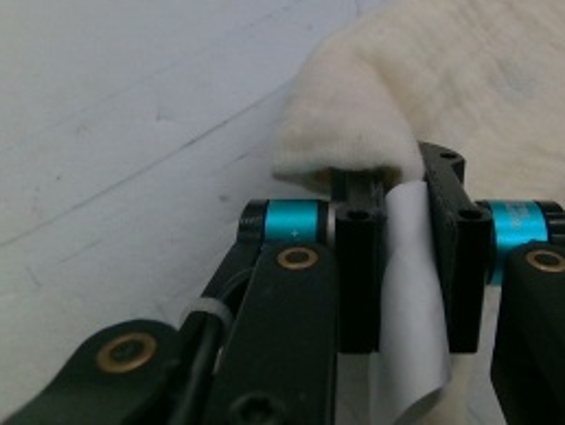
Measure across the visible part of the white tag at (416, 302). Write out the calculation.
Physical size ≈ 1.1 cm
Edges: (382, 302), (443, 302)
Size in the image = 443 − 382 = 61 px
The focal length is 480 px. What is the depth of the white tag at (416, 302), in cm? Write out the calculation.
Depth = focal length × physical size ÷ size in the image = 480 × 1.1 ÷ 61 = 8.7 cm
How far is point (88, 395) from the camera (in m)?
0.054
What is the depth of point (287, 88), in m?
0.133
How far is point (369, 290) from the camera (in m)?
0.081
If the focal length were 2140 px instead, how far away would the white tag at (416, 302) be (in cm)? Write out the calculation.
Depth = focal length × physical size ÷ size in the image = 2140 × 1.1 ÷ 61 = 38.6 cm
